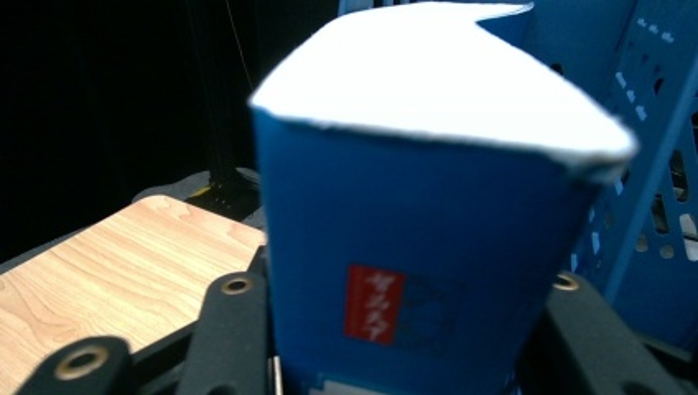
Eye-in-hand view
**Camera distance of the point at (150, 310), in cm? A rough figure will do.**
About 32cm.

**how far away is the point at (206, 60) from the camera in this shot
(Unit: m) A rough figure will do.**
The camera is 1.21m from the point at (206, 60).

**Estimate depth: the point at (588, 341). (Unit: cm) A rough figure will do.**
The point at (588, 341) sits about 6cm away.

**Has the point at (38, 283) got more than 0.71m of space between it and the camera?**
No

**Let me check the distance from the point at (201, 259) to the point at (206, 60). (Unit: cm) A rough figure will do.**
It's about 104cm.

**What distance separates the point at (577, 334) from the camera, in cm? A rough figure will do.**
Somewhere near 6cm.

